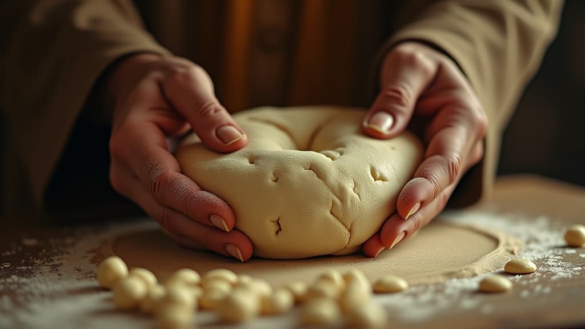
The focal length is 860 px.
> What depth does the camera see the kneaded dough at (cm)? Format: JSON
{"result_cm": 67.2}
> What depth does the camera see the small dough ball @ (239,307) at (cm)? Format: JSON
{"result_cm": 56.6}
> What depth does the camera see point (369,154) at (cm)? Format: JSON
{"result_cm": 71.0}
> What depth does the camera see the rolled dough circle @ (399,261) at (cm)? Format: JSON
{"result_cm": 68.8}
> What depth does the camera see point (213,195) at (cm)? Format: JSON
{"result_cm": 68.0}
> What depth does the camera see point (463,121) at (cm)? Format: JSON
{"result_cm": 76.2}
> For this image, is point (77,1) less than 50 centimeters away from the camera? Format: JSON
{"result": false}
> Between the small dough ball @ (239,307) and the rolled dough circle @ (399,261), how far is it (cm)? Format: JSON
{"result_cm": 17.2}
